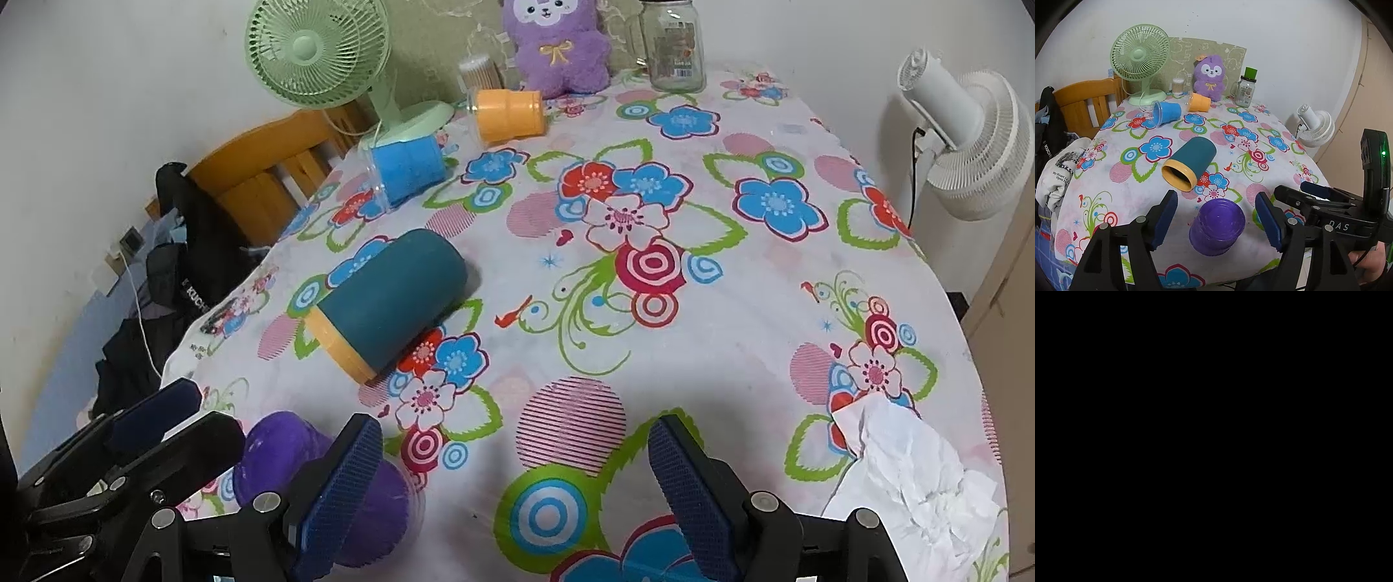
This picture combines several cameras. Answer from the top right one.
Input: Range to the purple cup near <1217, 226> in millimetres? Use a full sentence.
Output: The distance from the camera to the purple cup near <1217, 226> is 128 millimeters.
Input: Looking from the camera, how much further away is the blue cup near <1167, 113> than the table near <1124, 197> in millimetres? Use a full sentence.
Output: Measured from the camera, the blue cup near <1167, 113> sits behind the table near <1124, 197> by 153 millimeters.
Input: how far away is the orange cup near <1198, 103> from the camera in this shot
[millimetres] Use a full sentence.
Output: From where the picture was taken, the orange cup near <1198, 103> is about 442 millimeters away.
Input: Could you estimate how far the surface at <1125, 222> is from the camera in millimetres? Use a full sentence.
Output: The scene depth at the surface at <1125, 222> is 171 millimeters.
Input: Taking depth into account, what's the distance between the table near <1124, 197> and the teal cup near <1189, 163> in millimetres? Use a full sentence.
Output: The table near <1124, 197> and the teal cup near <1189, 163> are 140 millimeters apart.
